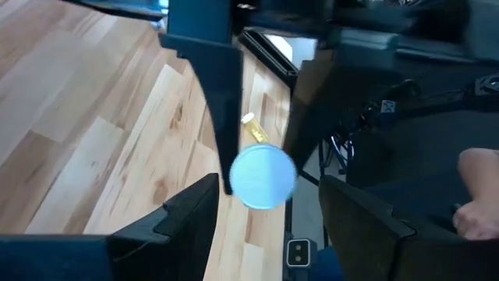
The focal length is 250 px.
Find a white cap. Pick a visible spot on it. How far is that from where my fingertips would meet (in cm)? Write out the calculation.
Where the fingertips would meet: pixel (274, 186), depth: about 11.0 cm
White cap: pixel (262, 176), depth: about 10.1 cm
Ahead = object depth - fingertip depth = 10.1 - 11.0 = -0.9 cm
Right of the fingertips: about -0.6 cm
Down from the fingertips: about -0.6 cm
Total distance = sqrt(ahead^2 + right^2 + down^2) = sqrt((-0.9)^2 + (-0.6)^2 + (-0.6)^2) = 1.2 cm
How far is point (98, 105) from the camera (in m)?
0.311
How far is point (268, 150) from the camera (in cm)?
10.0
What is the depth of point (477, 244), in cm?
4.1
